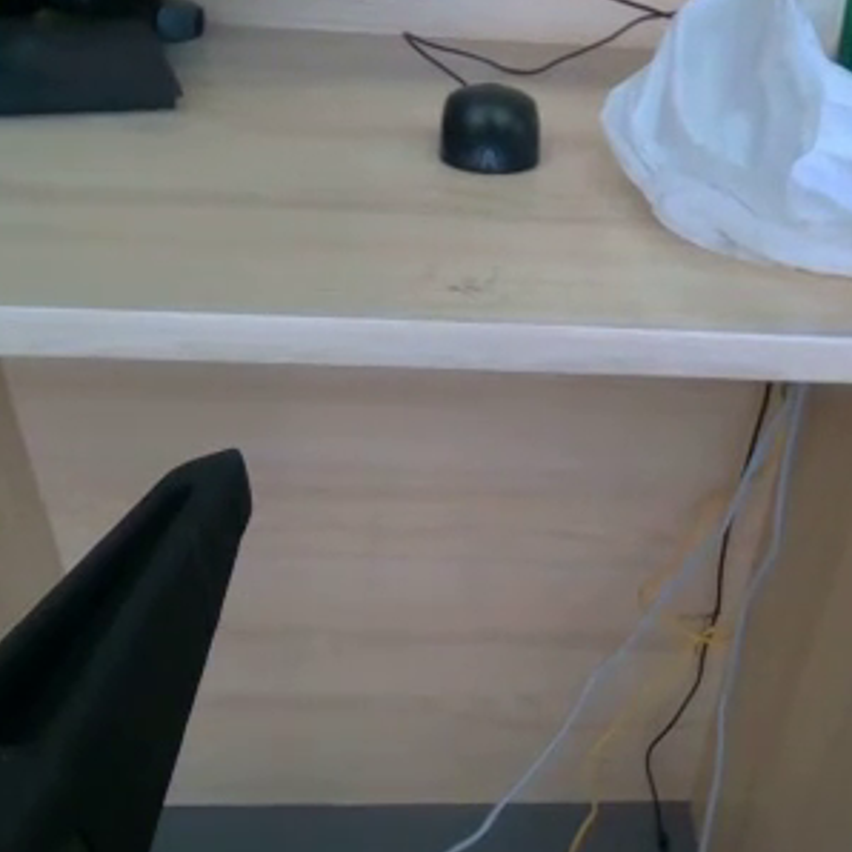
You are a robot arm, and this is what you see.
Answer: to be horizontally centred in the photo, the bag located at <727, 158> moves left.
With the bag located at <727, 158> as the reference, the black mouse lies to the left in the picture.
